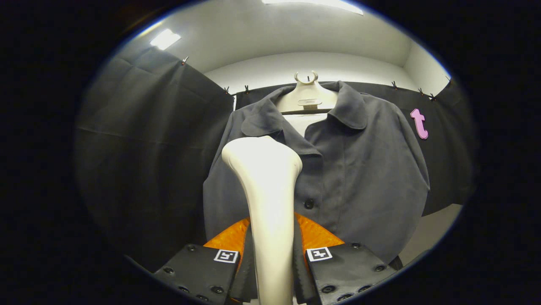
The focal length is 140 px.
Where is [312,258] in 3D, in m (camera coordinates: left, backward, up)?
(-0.022, -0.057, -0.066)

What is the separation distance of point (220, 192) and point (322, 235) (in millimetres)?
201

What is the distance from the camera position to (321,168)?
207 millimetres

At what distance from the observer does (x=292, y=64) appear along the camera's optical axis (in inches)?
71.88

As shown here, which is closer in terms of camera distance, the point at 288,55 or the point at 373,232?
the point at 373,232

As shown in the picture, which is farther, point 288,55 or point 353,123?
point 288,55

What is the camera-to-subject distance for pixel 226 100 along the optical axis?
117.2cm

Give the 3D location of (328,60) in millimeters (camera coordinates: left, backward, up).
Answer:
(-916, -1656, 1906)

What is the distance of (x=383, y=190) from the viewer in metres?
0.165

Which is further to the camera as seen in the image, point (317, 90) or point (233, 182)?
point (317, 90)

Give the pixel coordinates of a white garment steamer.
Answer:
(267, 190)

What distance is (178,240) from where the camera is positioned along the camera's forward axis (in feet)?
1.616

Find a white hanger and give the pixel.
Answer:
[307,95]

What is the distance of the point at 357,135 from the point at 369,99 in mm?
117

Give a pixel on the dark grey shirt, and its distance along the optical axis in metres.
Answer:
(359, 169), 0.188 metres

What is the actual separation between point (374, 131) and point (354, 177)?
100 millimetres

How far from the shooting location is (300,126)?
0.240 metres

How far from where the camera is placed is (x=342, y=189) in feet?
0.622

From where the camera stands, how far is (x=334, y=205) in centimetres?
18.6

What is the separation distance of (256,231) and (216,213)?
0.159 m
